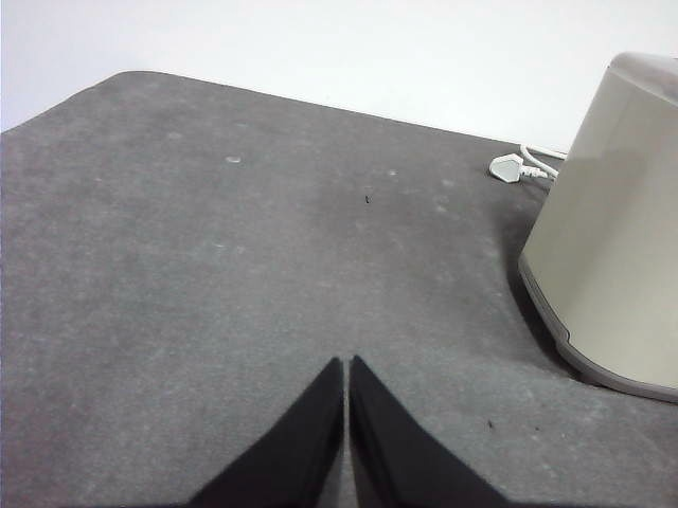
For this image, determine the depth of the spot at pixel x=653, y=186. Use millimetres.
~253 mm.
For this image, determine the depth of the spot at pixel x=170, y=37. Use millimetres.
~670 mm.
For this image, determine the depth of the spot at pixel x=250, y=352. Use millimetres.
~285 mm.
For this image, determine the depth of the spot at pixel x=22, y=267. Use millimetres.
~311 mm.
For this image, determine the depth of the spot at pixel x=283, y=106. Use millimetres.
~685 mm.
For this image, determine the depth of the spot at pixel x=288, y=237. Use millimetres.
~399 mm.
